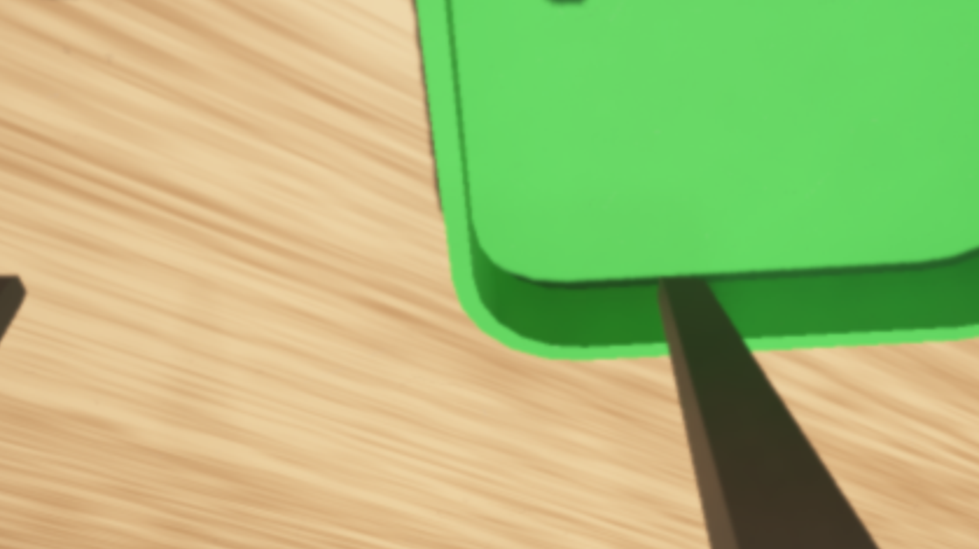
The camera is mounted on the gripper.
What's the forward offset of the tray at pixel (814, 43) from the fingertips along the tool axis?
7.2cm
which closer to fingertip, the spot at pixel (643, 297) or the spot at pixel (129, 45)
The spot at pixel (129, 45)
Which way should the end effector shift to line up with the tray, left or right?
Right
